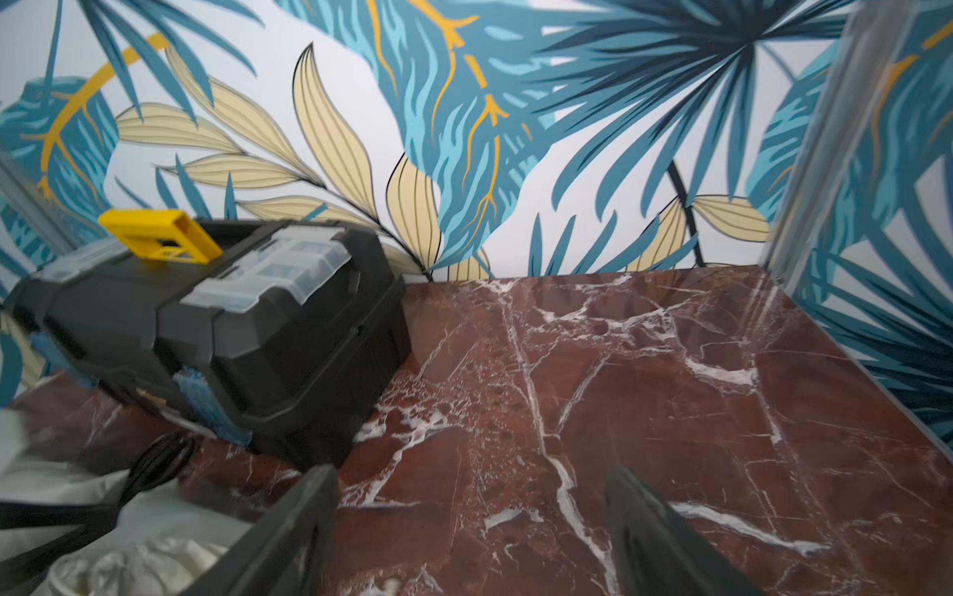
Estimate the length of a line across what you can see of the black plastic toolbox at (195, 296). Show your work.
Physical span ~ 39.2 cm
Edges: (79, 253), (394, 371)
Span in the image = sqrt((394 - 79)**2 + (371 - 253)**2) = 336 px
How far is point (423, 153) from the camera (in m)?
0.488
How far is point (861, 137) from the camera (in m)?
0.388
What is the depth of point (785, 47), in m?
0.384
